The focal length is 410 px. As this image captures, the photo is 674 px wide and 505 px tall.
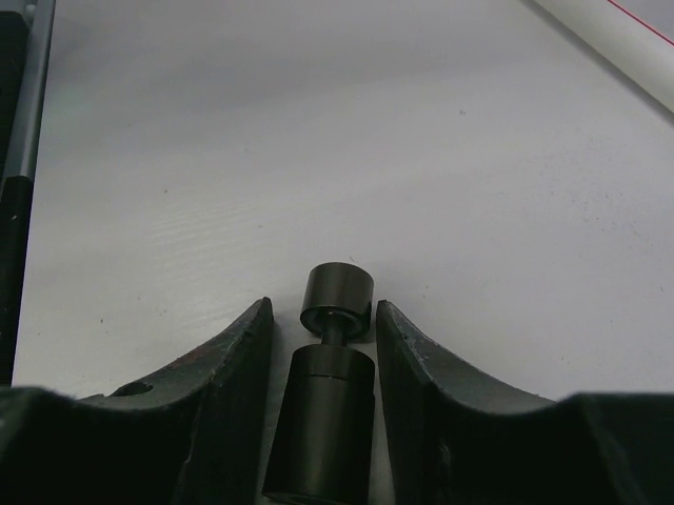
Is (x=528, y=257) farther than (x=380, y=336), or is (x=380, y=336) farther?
(x=528, y=257)

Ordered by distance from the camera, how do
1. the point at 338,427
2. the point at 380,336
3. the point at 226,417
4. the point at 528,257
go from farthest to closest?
the point at 528,257, the point at 380,336, the point at 338,427, the point at 226,417

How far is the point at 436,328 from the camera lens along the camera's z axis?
0.147 meters

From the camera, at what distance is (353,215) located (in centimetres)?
17.5

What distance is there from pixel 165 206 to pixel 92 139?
6.1 centimetres

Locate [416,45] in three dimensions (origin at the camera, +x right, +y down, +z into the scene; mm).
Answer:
(49, -130, 254)

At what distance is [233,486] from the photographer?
0.085 metres

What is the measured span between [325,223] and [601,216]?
0.400 ft

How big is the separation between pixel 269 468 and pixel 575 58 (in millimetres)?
283

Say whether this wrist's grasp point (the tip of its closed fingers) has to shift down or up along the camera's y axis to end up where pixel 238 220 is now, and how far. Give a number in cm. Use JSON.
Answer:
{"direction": "up", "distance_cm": 3.5}

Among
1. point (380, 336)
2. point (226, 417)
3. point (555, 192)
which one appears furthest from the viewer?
point (555, 192)

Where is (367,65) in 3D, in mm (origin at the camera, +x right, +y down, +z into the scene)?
(18, -111, 239)

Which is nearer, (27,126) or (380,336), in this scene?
(380,336)

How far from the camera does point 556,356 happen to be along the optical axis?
142 millimetres

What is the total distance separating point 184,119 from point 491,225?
0.155 metres

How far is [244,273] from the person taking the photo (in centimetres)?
15.6

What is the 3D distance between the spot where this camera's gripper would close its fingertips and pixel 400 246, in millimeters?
42

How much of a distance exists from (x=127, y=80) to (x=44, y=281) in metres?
0.127

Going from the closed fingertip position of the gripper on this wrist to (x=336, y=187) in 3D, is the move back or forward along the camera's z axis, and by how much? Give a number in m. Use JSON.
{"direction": "forward", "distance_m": 0.034}

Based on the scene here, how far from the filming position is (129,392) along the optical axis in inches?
2.83

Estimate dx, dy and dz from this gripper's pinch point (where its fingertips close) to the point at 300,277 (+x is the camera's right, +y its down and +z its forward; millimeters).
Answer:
(-10, -12, 7)

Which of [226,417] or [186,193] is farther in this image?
[186,193]

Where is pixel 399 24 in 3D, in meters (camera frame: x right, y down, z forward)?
(0.041, -0.151, 0.267)

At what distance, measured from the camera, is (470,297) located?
15.5cm

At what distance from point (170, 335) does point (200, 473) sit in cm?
8.5

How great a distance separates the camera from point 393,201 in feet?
0.590

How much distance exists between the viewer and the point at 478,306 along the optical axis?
15.2 centimetres
